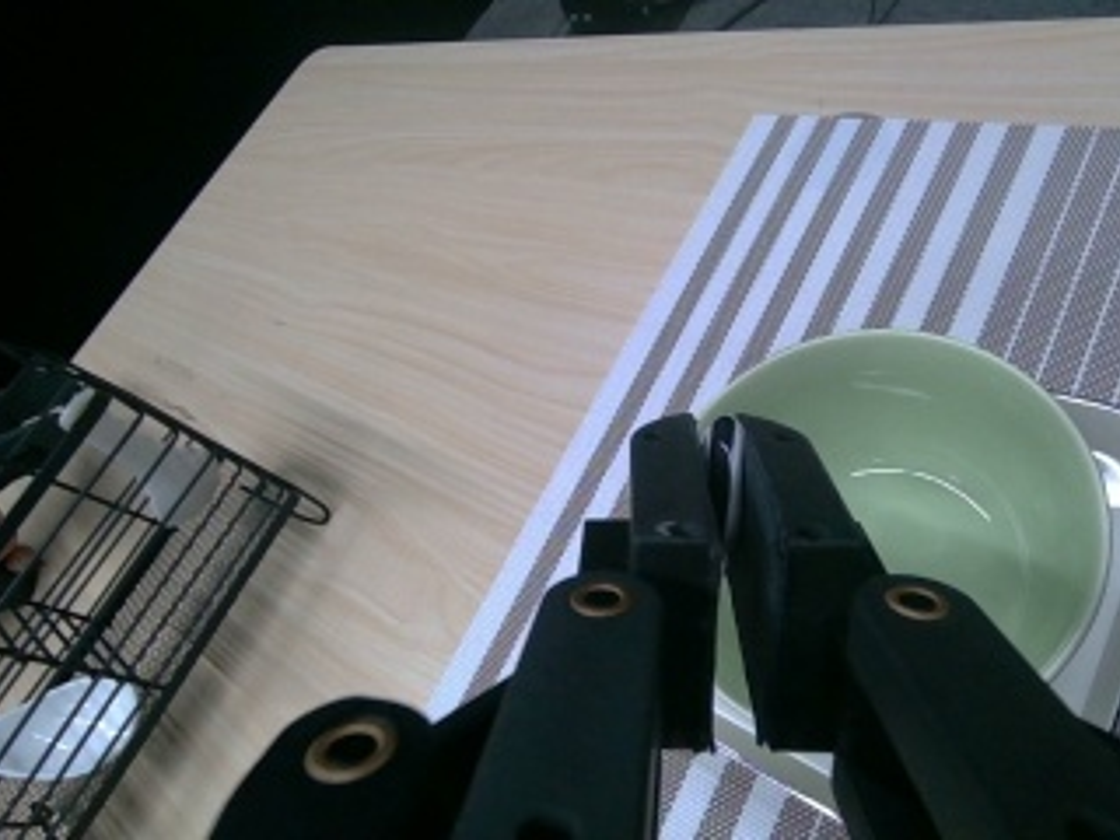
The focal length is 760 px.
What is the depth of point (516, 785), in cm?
4.9
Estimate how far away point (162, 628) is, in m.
0.412
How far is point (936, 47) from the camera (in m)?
0.374
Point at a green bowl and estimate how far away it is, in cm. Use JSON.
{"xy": [953, 449], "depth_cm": 24.2}
